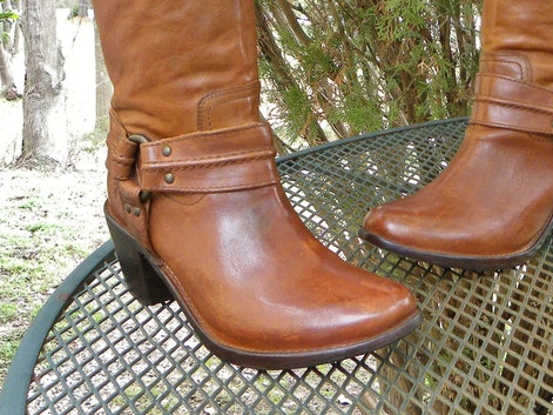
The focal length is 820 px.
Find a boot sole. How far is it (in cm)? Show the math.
Position in the image: (166, 290)
Edge pixels: (121, 267), (386, 345)
Size in the image = √((386 - 121)² + (345 - 267)²) = 276 px
Actual size ≈ 20.4 cm
Depth = focal length × actual size / size in the image = 820 × 20.4 / 276 = 60.6 cm
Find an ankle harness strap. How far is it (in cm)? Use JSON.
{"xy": [538, 107], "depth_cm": 66.8}
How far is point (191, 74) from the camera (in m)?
0.58
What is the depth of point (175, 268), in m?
0.58
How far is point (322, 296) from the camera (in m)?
0.55
